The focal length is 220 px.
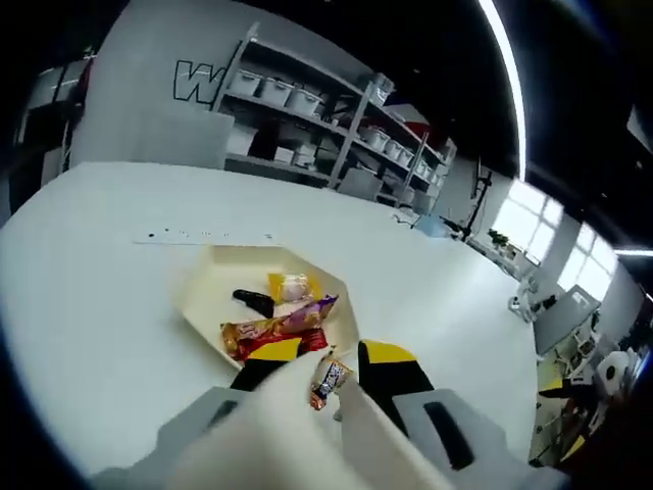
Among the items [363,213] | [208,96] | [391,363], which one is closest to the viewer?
[391,363]

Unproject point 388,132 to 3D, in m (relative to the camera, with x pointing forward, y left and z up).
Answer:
(3.096, -0.935, 1.860)

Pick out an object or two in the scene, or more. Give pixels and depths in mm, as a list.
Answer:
- cream hexagonal tray (216,272): 252 mm
- small orange wrapped snack (329,381): 103 mm

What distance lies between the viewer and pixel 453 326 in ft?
1.13

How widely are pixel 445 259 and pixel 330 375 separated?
81.0 cm

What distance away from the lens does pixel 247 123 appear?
6.028ft

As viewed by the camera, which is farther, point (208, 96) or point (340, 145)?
point (340, 145)

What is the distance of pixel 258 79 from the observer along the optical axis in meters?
1.40

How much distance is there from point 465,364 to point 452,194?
17.120 feet

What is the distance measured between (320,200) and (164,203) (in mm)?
619

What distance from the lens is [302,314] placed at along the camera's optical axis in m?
0.20

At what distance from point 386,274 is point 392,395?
0.41 m

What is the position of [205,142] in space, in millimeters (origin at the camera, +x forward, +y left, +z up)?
(744, 545, 450)

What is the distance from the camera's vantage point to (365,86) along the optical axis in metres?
2.06

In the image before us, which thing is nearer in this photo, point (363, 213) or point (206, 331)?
point (206, 331)

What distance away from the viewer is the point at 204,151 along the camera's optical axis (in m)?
0.76

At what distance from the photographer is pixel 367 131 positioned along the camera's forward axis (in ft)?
8.40

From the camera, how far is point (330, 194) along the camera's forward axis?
1101 mm
